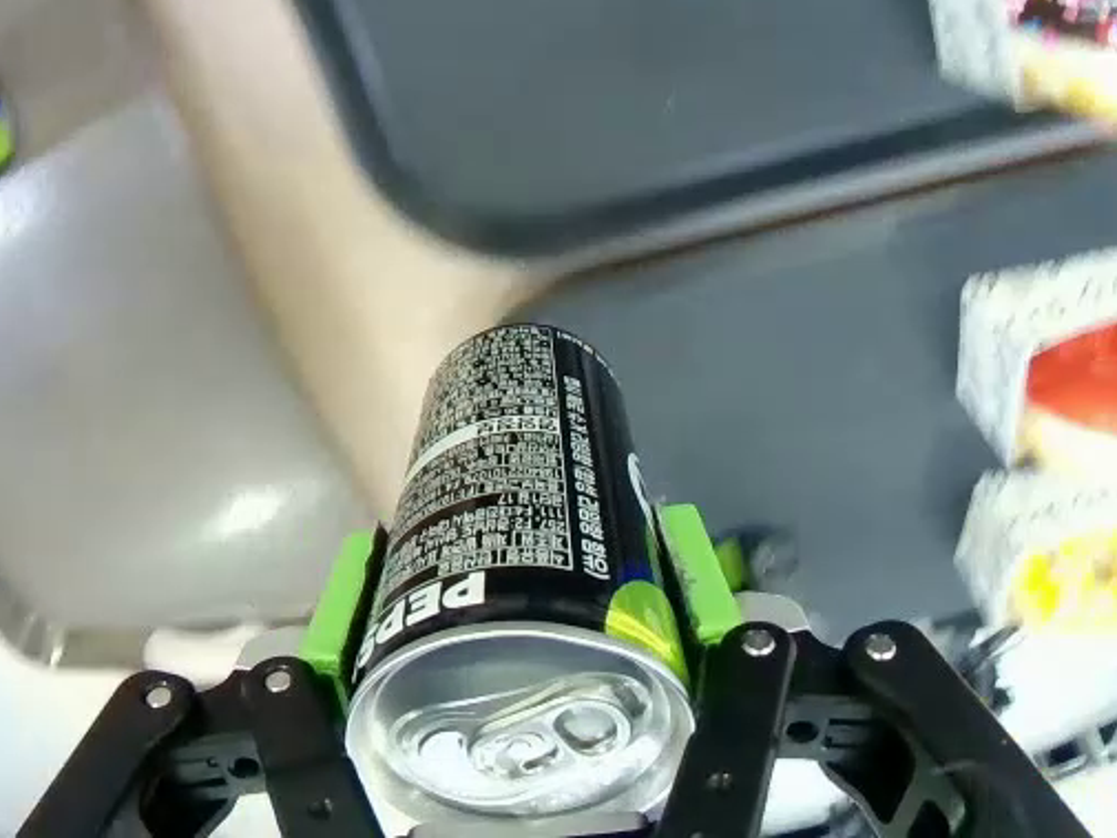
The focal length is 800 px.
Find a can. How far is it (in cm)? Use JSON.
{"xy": [518, 673], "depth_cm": 9.7}
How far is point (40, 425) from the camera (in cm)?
35.3
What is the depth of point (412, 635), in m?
0.10
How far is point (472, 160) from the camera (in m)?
0.27
